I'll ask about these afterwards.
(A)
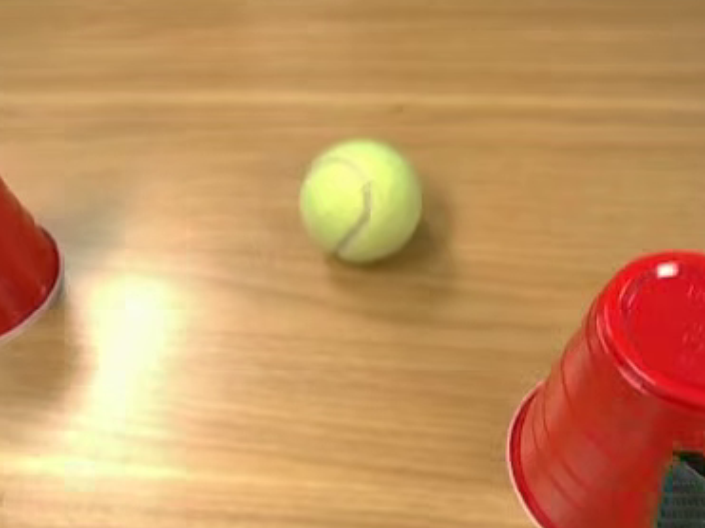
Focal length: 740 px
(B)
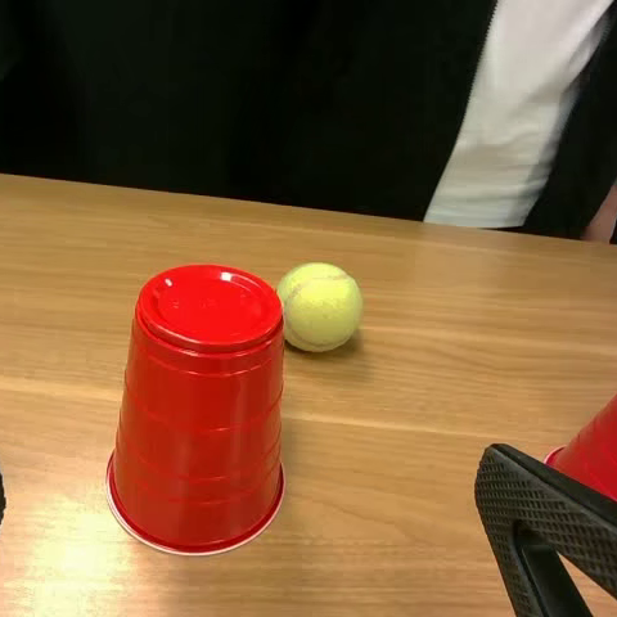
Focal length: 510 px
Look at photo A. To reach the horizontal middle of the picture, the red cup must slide left.
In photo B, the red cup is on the left.
